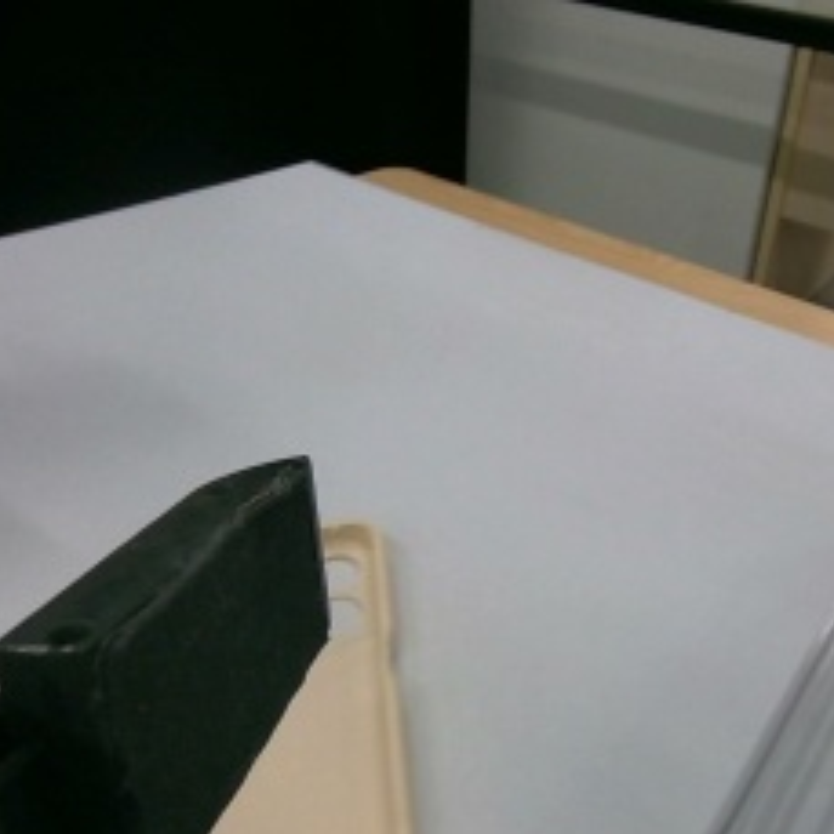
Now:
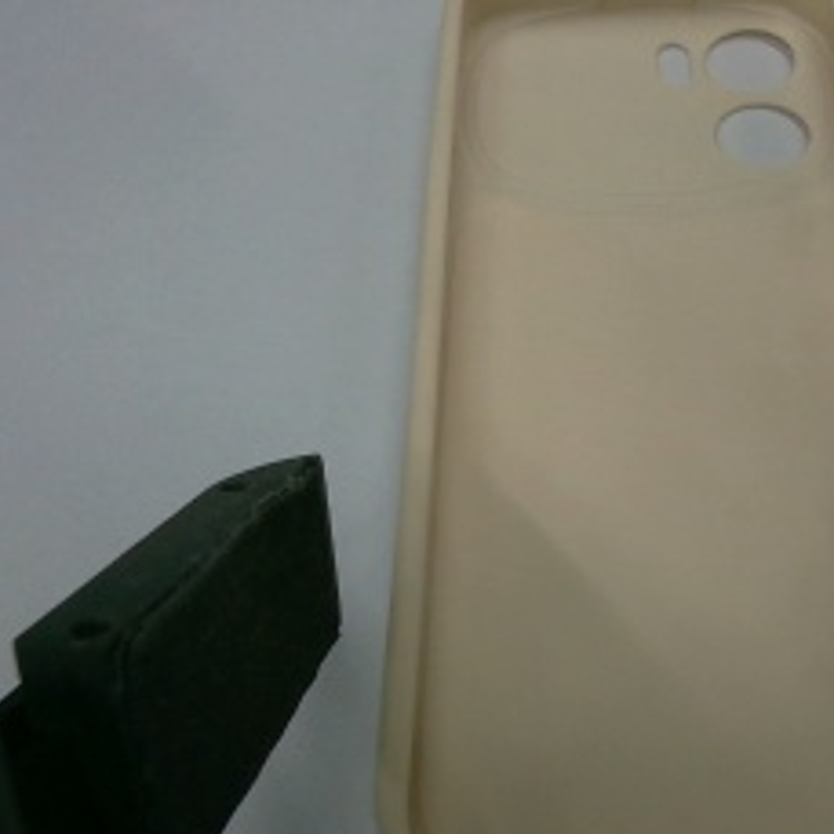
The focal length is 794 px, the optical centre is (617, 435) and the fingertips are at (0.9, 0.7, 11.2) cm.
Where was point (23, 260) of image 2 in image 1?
out of view
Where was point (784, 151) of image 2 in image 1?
[349, 620]
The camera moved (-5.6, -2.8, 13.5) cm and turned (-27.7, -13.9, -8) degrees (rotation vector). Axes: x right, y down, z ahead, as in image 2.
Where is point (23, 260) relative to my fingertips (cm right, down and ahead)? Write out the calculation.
Match in image 1: out of view, so can't triangulate
Depth by eye ≈ 14.2 cm
Right of the camera = (x - centre x) * depth / focal length = (23 - 617) * 14.2 / 794 = -10.6 cm
Down from the camera = (y - centre y) * depth / focal length = (260 - 435) * 14.2 / 794 = -3.1 cm
Offset = (right, down, depth) - fingertips = (-10.6, -3.1, 14.2) - (0.9, 0.7, 11.2) = (-11.5, -3.8, 3.0) cm
Would closing now pinch that exact spot? no
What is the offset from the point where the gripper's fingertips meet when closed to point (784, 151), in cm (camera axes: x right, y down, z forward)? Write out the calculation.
Match in image 1: (349, 620)
Lens distortion: small
Without the rotation = (349, 620) rotated by (27.7, 13.9, 8) degrees = (556, 203)
Parallax in x = 556 - 784 = -228 px
Pixels from centre = 556 - 617 = -61 px
Depth = (focal length * move right - pixels from centre * move ahead) / parallax = (794 * (-5.6) - (-61) * 13.5) / (-228) = (-4446.4 - (-823.5)) / (-228) = -3622.9 / (-228) = 15.9 cm
Right of the camera = (x - centre x) * depth / focal length = (784 - 617) * 15.9 / 794 = 3.3 cm
Down from the camera = (y - centre y) * depth / focal length = (151 - 435) * 15.9 / 794 = -5.7 cm
Offset = (right, down, depth) - fingertips = (3.3, -5.7, 15.9) - (0.9, 0.7, 11.2) = (2.4, -6.4, 4.7) cm
Would closing now pinch that exact spot? no
